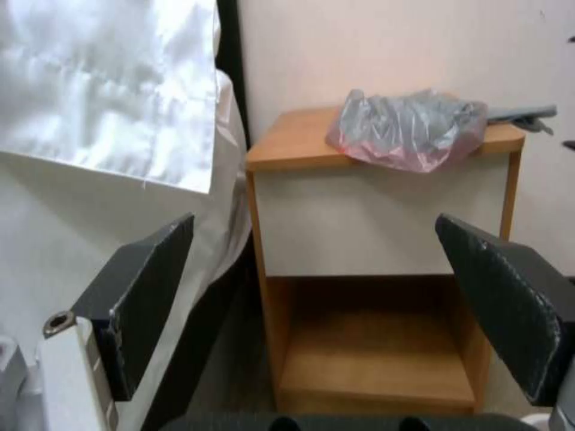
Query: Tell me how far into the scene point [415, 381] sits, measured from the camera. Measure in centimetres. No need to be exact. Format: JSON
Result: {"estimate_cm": 56}
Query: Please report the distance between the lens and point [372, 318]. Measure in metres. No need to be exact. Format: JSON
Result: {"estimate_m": 0.69}
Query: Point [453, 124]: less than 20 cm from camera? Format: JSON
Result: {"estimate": false}
